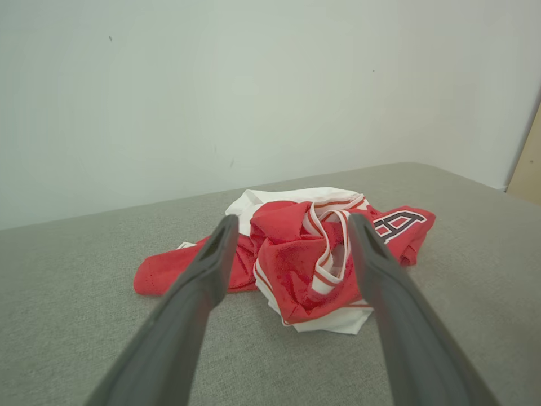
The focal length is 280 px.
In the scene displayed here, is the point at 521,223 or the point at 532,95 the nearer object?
the point at 521,223

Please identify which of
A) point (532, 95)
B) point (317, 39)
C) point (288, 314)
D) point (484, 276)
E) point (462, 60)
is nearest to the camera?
point (288, 314)

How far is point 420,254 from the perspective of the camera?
304mm

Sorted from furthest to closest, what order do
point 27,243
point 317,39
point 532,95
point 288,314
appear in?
point 532,95
point 317,39
point 27,243
point 288,314

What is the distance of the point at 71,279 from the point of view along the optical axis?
0.892ft

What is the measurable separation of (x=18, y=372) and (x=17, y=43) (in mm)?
496

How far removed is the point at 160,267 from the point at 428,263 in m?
0.282

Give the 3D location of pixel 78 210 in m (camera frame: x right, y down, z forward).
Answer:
(-0.379, 0.016, 0.555)

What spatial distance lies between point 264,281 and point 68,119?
50.1 cm

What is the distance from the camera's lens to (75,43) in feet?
1.526

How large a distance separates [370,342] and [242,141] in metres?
0.516

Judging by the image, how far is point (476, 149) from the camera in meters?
0.982

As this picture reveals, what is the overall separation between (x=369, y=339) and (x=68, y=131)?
0.583 meters

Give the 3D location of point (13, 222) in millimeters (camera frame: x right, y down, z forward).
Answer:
(-480, 36, 519)

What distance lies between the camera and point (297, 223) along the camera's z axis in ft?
0.697

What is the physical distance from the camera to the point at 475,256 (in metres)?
0.302

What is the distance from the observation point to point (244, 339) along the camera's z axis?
0.693 feet

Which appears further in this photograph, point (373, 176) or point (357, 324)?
point (373, 176)

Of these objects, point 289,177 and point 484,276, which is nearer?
point 484,276

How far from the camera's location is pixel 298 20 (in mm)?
582

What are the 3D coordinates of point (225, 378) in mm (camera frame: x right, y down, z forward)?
(-32, 124, 186)

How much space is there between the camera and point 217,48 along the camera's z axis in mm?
547

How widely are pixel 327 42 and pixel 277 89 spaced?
16.1 cm
